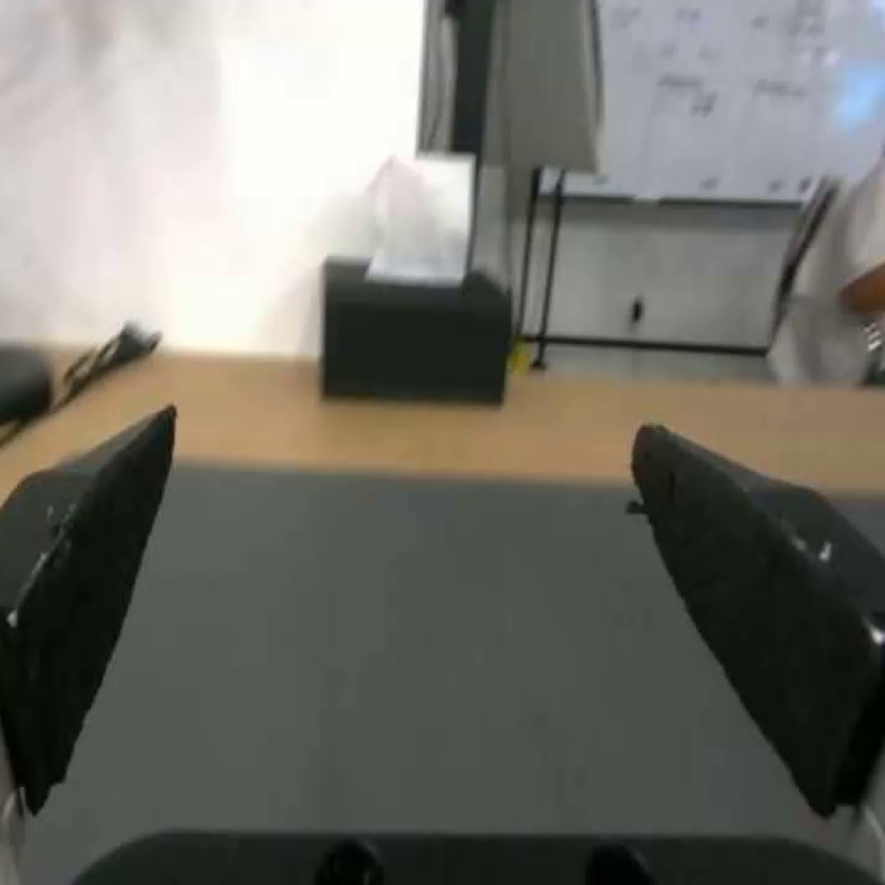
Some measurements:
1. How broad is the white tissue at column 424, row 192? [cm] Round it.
10cm
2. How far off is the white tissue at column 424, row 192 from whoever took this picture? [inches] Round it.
That's 25in.
